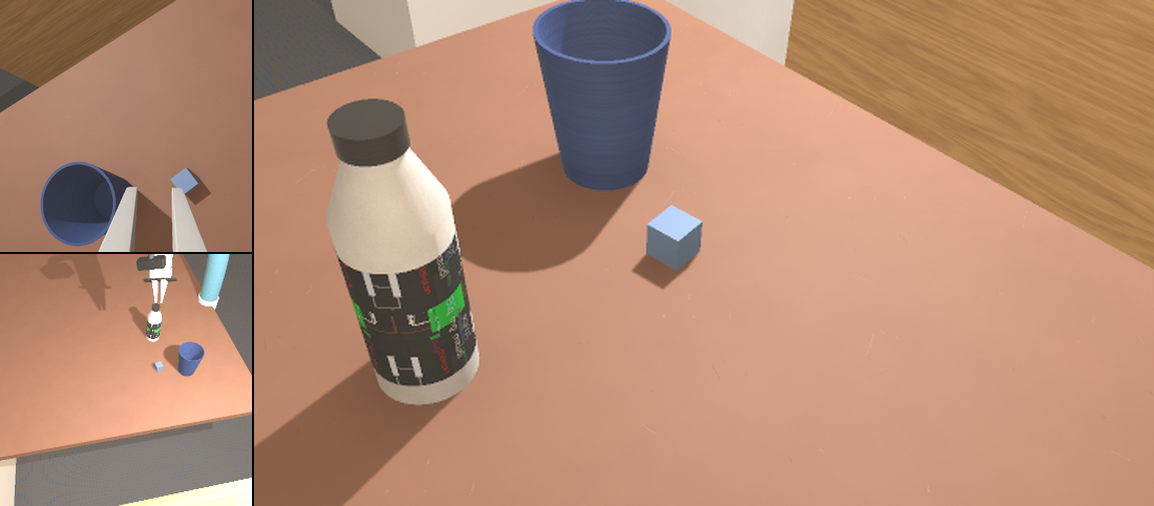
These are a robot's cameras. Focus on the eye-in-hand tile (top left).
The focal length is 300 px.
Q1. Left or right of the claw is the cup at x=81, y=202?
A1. That's left.

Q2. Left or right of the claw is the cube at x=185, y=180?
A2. That's right.

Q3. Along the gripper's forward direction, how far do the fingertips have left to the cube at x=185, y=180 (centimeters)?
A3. 18.7 centimeters or so.

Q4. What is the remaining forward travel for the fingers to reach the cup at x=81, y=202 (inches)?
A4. 7.1 inches.

